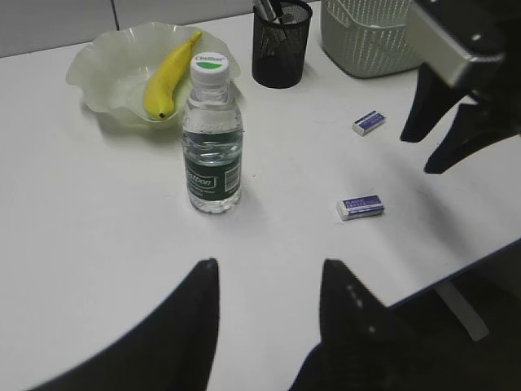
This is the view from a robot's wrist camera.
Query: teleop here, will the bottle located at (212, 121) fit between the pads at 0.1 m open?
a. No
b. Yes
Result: b.
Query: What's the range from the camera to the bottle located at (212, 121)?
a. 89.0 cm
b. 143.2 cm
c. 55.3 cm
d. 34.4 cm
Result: d.
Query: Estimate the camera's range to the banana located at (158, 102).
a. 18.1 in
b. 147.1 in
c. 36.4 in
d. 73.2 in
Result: a.
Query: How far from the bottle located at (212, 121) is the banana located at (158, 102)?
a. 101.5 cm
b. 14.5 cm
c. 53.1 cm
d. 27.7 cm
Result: b.
